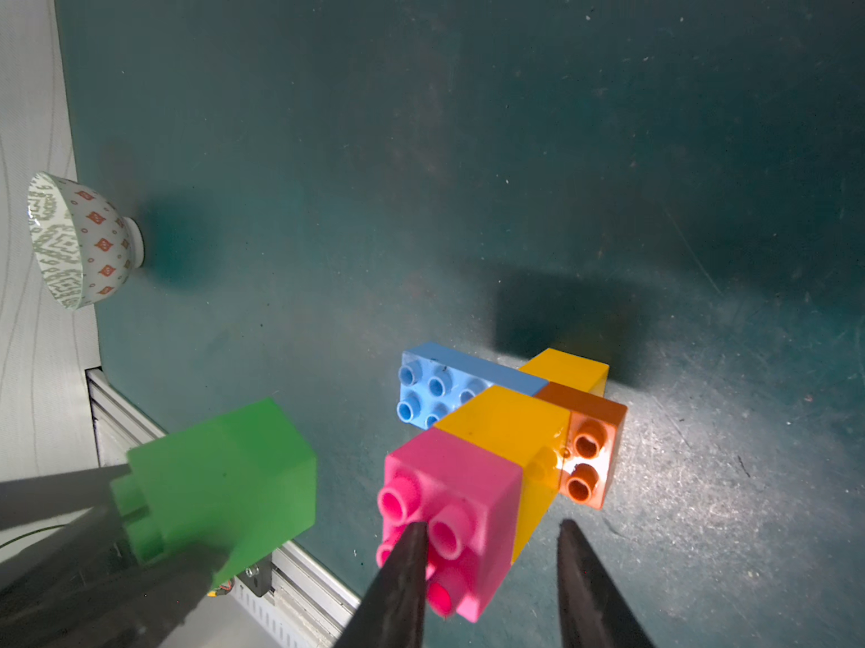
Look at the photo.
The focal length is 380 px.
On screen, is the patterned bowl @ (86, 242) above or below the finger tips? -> above
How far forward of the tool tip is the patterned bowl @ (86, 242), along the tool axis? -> 26.7 centimetres
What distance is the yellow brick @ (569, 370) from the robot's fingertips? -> 9.2 centimetres
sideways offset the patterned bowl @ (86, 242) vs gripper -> left by 35.4 centimetres
